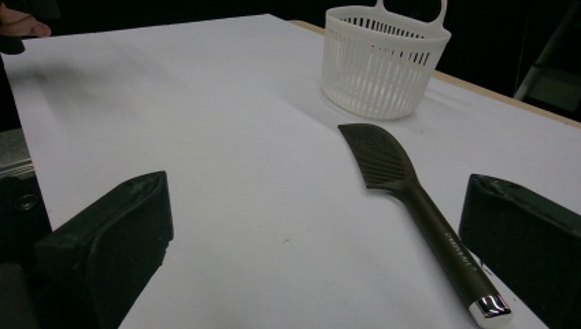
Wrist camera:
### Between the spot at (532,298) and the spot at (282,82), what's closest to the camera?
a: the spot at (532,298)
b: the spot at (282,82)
a: the spot at (532,298)

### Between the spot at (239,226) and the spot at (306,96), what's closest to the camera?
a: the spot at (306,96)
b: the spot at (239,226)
b: the spot at (239,226)

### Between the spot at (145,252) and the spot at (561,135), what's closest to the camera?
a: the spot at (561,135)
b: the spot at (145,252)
b: the spot at (145,252)

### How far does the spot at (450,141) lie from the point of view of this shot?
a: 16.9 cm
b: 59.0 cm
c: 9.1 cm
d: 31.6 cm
d: 31.6 cm

